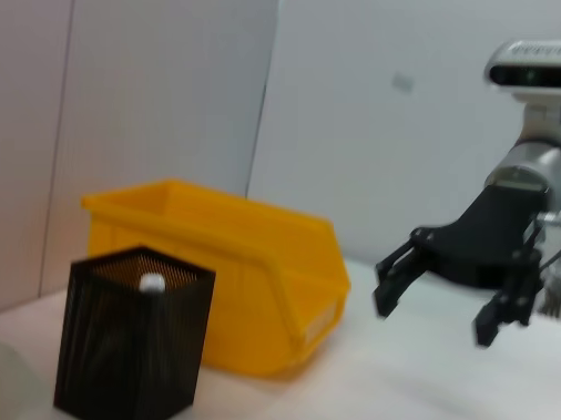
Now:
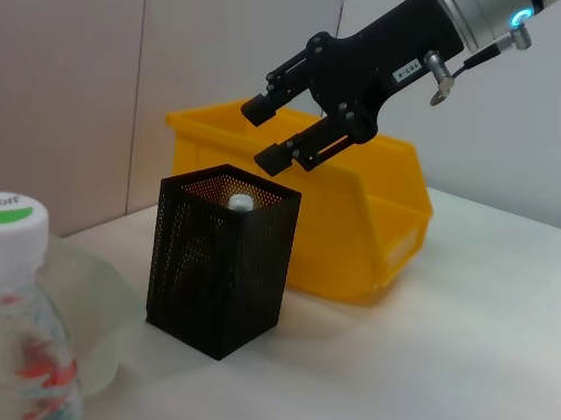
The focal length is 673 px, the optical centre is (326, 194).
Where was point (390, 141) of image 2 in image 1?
[306, 218]
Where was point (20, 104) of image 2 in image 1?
out of view
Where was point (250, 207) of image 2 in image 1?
[161, 288]
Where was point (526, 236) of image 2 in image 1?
[442, 305]
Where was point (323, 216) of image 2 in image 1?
[239, 293]
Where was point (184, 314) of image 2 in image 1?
[94, 399]
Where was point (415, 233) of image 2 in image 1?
[332, 306]
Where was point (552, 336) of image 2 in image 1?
[465, 403]
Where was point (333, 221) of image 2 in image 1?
[248, 297]
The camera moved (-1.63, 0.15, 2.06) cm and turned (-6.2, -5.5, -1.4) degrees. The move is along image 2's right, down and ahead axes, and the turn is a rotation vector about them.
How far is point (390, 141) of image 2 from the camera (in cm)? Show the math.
Match in image 1: (306, 218)
Lens distortion: small
Corrected for the turn = (306, 218) rotated by (6.2, 5.5, 1.4) degrees = (371, 145)
Parallax in x = 371 - 390 = -19 px
Pixels from centre = 371 - 326 = 45 px
Depth = (focal length * move right - pixels from centre * move ahead) / parallax = (673 * (-1.63) - 45 * 2.06) / (-19) = (-1096.99 - 92.7) / (-19) = -1189.69 / (-19) = 62.6 cm
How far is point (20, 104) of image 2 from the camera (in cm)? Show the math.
Match in image 1: out of view, so can't triangulate
Depth by eye: about 50.9 cm
